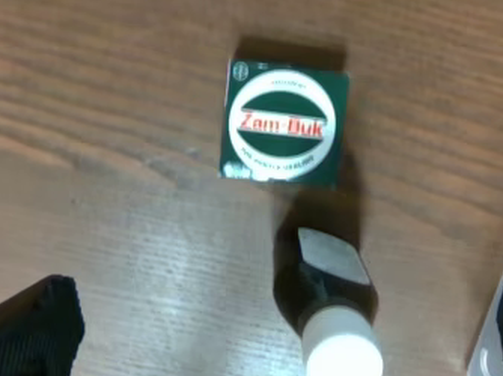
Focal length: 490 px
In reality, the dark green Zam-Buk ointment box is six centimetres wide.
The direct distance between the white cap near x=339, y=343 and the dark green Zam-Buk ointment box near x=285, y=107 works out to twelve centimetres.
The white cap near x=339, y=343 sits eighteen centimetres from the camera.
